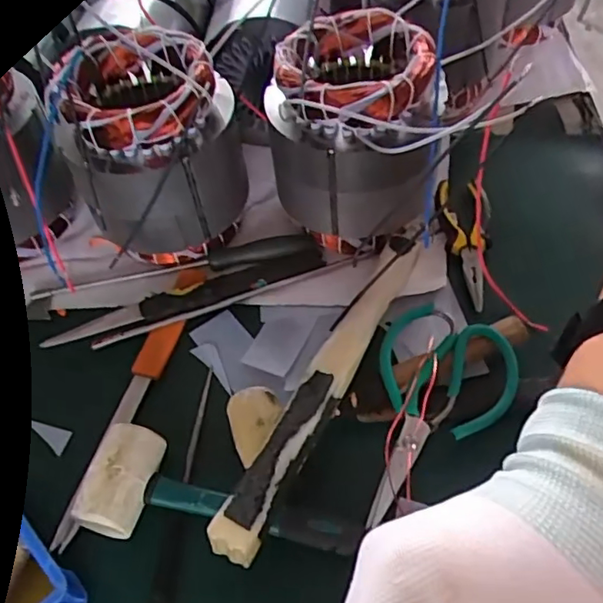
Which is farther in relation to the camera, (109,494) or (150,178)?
(150,178)

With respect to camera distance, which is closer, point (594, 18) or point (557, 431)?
point (557, 431)

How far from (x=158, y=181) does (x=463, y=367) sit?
0.292 m

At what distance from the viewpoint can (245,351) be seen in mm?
523

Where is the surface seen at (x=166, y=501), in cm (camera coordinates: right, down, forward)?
(-10.0, 14.9, 43.5)

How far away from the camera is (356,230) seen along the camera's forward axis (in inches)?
21.04

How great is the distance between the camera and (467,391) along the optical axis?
1.578ft

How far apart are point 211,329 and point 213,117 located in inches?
7.42

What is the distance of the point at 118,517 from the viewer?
0.408 meters

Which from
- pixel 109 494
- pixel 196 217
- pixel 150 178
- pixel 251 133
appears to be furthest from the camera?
pixel 251 133

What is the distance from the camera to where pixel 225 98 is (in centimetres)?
52.9

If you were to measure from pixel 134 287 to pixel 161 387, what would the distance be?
0.109 metres

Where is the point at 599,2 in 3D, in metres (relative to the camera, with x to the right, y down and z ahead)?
(1.010, -1.012, 1.989)

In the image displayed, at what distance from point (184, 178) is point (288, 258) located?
0.134 metres

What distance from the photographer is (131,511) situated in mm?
415

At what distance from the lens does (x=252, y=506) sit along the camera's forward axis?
1.221 feet

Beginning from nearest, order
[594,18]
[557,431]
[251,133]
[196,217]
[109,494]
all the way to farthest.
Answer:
[557,431]
[109,494]
[196,217]
[251,133]
[594,18]

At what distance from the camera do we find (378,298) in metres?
0.504

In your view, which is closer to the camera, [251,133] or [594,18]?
[251,133]

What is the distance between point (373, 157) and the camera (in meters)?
0.466

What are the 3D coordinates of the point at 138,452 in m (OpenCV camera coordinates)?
(-0.122, 0.112, 0.436)

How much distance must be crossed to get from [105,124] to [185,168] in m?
0.068

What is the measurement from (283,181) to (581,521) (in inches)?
15.70
